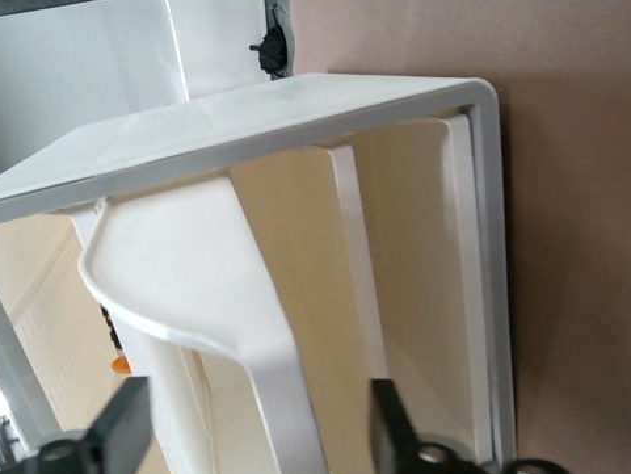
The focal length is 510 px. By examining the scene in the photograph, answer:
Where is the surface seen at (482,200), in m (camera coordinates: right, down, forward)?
(0.093, -0.021, 0.290)

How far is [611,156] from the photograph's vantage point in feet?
0.72

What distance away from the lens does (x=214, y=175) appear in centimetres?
25.4

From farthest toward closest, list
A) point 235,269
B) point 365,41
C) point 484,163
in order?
point 365,41
point 484,163
point 235,269

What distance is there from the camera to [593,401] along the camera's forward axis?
0.27 m

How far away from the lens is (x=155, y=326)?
12.7 cm

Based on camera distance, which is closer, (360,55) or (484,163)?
(484,163)

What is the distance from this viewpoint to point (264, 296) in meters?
0.13

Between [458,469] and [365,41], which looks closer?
[458,469]

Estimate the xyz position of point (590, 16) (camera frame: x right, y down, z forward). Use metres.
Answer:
(0.113, -0.091, 0.211)

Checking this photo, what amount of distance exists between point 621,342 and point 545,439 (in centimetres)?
11.3

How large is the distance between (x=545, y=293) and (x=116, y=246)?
22.6cm

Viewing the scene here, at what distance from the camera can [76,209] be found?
24.1cm

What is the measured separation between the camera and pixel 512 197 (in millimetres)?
294

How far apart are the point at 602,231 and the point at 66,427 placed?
309 mm

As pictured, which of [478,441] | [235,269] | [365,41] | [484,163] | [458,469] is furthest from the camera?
[365,41]

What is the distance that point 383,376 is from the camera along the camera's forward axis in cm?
31.8

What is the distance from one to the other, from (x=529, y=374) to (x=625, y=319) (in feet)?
0.33

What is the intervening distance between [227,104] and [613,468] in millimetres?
346

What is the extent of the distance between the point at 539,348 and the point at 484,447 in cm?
10.3

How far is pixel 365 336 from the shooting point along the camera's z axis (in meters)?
0.31

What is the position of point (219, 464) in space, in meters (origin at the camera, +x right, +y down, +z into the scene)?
(-0.074, 0.174, 0.390)
